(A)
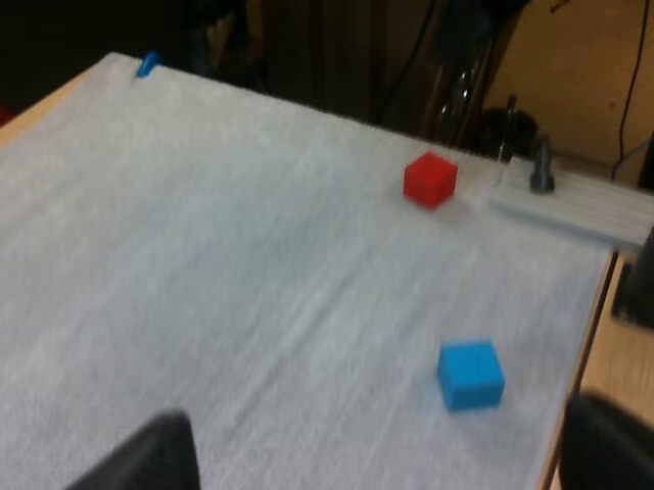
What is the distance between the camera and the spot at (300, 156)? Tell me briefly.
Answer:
Looks like 598 mm.
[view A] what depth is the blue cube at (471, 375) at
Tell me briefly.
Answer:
428 mm from the camera.
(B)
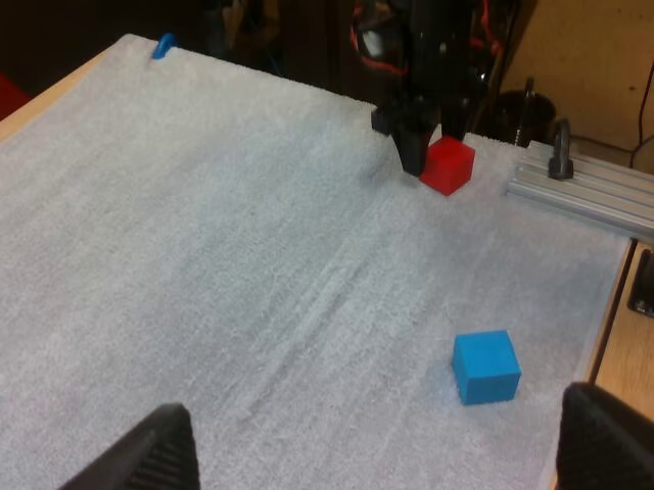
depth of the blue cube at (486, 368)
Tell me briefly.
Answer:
Depth: 423 mm.
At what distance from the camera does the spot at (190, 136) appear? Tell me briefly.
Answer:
619 mm or so.
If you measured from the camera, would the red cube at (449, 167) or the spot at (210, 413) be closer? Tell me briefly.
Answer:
The spot at (210, 413) is closest.
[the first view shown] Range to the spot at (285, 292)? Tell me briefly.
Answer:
It's about 501 mm away.
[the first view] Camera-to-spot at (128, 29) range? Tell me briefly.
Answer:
Roughly 1125 mm.
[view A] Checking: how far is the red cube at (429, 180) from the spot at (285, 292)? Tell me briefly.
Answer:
I get 164 mm.
